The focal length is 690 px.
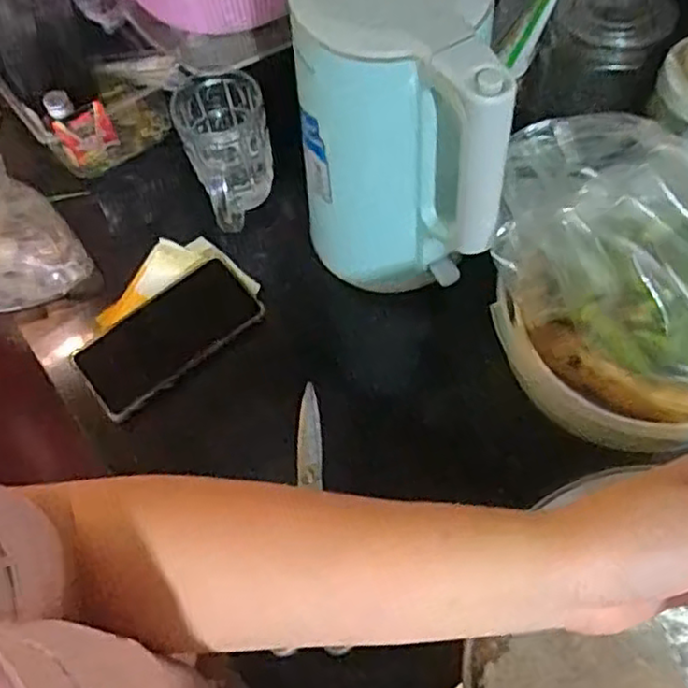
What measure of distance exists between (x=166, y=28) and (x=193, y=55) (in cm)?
4.5

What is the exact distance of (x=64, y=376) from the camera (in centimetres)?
73.6

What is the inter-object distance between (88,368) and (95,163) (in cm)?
24.2

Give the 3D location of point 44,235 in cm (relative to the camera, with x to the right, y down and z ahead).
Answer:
(-27.4, -10.0, 63.3)

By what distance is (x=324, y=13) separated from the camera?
0.439 metres

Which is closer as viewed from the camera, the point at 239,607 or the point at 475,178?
the point at 239,607

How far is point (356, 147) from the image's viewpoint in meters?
0.503

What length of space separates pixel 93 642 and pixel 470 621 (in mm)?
152

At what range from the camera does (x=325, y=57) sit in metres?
0.431

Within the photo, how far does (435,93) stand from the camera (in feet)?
1.409

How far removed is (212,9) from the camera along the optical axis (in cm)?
61.9

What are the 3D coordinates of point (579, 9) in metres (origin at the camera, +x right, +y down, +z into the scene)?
(0.191, -0.272, 0.563)

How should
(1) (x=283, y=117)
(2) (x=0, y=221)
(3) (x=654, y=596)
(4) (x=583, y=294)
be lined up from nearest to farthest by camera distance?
(3) (x=654, y=596) → (4) (x=583, y=294) → (2) (x=0, y=221) → (1) (x=283, y=117)

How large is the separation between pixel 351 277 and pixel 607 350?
0.222 m

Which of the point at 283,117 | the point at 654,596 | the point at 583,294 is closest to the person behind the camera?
the point at 654,596

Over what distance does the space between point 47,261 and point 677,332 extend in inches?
21.07

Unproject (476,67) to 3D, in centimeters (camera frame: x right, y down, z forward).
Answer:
(7.6, -15.9, 39.8)

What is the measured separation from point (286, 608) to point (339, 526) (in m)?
0.041

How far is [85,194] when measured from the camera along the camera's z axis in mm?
706

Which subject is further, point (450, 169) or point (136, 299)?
point (136, 299)

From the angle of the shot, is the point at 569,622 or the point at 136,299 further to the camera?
the point at 136,299

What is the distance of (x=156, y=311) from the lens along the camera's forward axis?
61.5 centimetres

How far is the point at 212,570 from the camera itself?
12.00 inches
